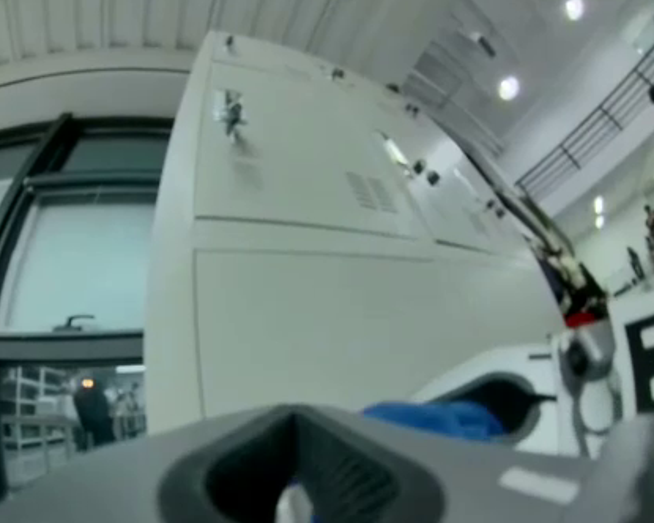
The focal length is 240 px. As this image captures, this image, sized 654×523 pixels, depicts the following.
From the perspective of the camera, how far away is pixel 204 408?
10.3cm

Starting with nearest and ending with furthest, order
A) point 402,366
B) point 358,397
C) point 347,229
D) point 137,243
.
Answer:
point 358,397
point 402,366
point 347,229
point 137,243

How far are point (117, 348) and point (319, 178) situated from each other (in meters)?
0.82

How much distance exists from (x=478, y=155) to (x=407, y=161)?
18.512 feet

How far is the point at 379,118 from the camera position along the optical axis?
1.771ft

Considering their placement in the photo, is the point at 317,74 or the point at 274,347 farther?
the point at 317,74

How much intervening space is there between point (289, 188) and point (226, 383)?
7.41 inches

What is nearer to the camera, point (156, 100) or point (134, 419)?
point (134, 419)

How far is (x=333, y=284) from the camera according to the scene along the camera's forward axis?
0.19 meters

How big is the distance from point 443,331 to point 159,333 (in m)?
0.25

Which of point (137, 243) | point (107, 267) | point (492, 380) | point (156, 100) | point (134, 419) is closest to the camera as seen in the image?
point (492, 380)

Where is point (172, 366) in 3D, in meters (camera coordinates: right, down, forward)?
(-0.085, 0.058, 0.107)

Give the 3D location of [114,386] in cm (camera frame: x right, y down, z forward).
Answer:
(-67.9, 39.7, 51.7)

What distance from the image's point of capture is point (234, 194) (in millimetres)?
198

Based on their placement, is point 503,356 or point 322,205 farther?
point 322,205

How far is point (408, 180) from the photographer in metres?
0.39

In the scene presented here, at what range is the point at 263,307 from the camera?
154mm

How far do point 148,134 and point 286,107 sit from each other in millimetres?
1611

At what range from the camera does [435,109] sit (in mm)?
4252

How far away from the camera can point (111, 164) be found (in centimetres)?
103.9

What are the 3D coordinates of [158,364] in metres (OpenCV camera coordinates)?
(-0.093, 0.057, 0.104)

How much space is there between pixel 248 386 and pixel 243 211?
13.8 cm

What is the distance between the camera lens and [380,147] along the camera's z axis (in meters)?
0.42
